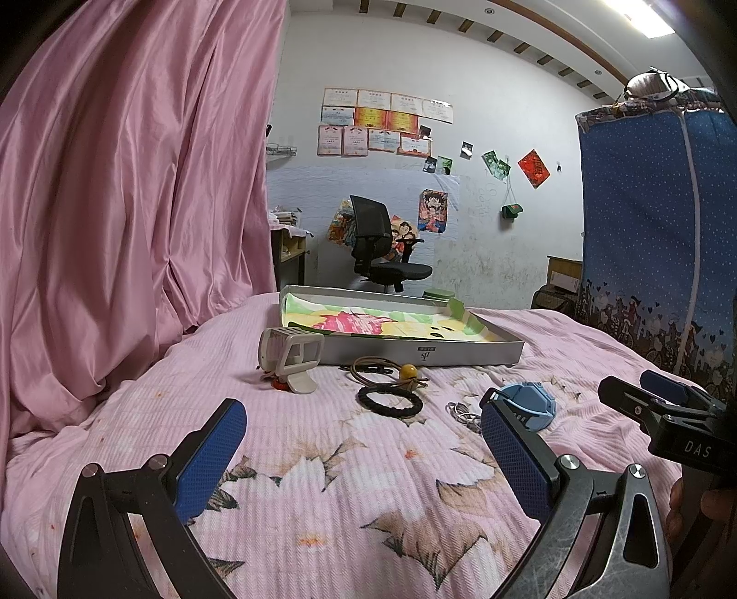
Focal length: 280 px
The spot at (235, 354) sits 29 centimeters from the camera.
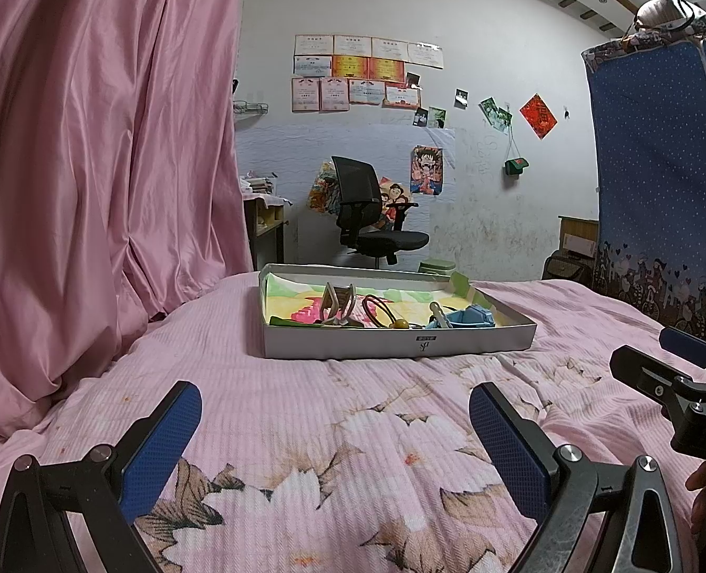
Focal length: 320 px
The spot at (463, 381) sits 29 centimeters from the camera.
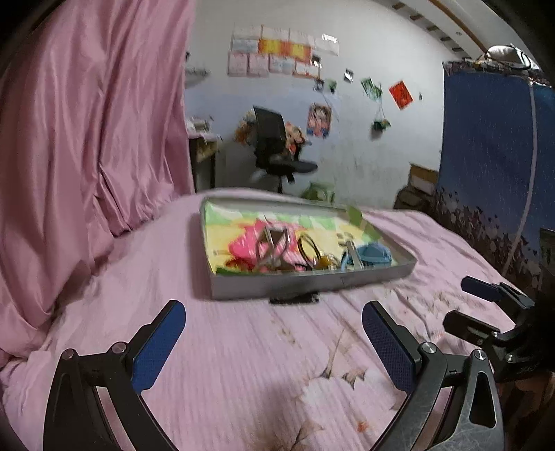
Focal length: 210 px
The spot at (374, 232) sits 43 centimeters from the camera.
